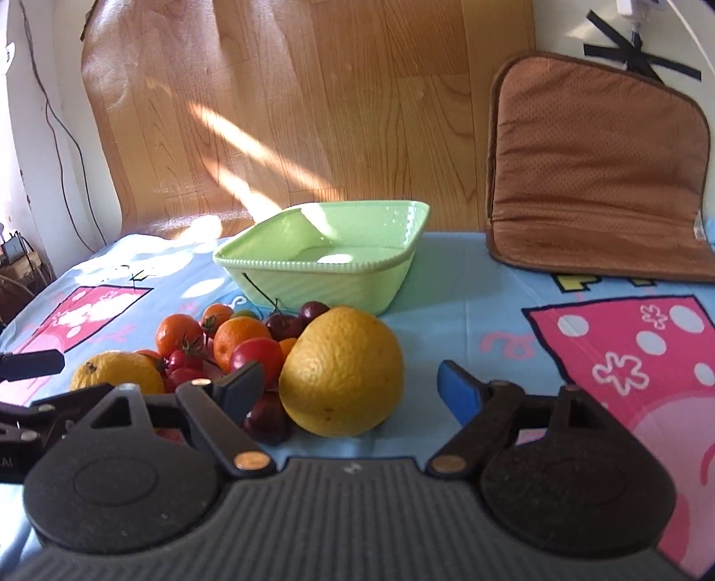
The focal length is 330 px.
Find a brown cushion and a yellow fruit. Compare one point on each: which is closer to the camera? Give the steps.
Brown cushion: at (599, 156), depth ≈ 31.1 cm
Yellow fruit: at (341, 382), depth ≈ 13.6 cm
Compare the depths: 13.6 < 31.1
Answer: yellow fruit
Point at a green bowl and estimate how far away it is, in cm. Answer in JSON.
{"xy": [331, 253], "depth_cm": 37.7}
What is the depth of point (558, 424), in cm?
6.2
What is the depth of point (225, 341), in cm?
20.2
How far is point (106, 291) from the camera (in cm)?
38.0
